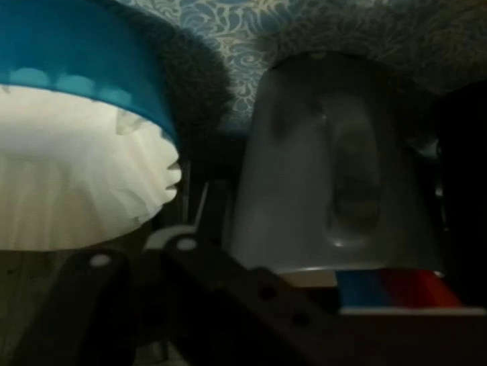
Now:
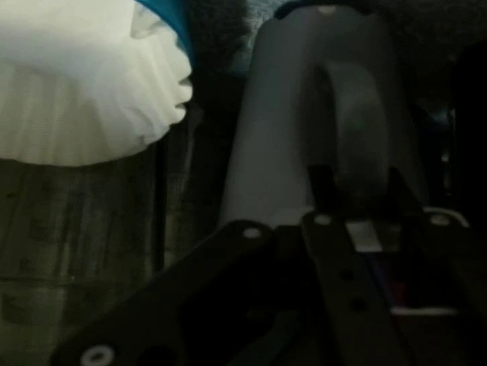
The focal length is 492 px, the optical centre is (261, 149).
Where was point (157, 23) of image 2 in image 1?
[140, 120]
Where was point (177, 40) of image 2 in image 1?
[162, 132]
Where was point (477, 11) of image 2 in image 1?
[452, 64]
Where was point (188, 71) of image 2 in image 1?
[175, 157]
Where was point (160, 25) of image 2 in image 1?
[144, 121]
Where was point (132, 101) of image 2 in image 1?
[123, 182]
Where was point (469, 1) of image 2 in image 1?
[444, 57]
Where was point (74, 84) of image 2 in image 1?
[66, 168]
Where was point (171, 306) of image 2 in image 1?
on the gripper
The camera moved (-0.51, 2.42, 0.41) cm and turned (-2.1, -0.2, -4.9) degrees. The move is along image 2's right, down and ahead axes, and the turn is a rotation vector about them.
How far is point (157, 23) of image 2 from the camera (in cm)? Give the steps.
Match in image 1: (140, 120)
Lens distortion: small
Corrected for the turn = (140, 120) rotated by (2.1, 0.2, 4.9) degrees = (145, 92)
Parallax in y = 92 - 23 = 69 px
Pixels from centre = 92 - 149 = -57 px
Depth = (focal length * move down - pixels from centre * move ahead) / parallax = (492 * 2.42 - (-57) * 0.41) / 69 = (1190.64 - (-23.37)) / 69 = 1214.01 / 69 = 17.6 cm
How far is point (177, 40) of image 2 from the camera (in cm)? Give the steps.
Match in image 1: (162, 132)
Lens distortion: small
Corrected for the turn = (162, 132) rotated by (2.1, 0.2, 4.9) degrees = (166, 106)
Parallax in y = 106 - 40 = 66 px
Pixels from centre = 106 - 149 = -43 px
Depth = (focal length * move down - pixels from centre * move ahead) / parallax = (492 * 2.42 - (-43) * 0.41) / 66 = (1190.64 - (-17.63)) / 66 = 1208.27 / 66 = 18.3 cm
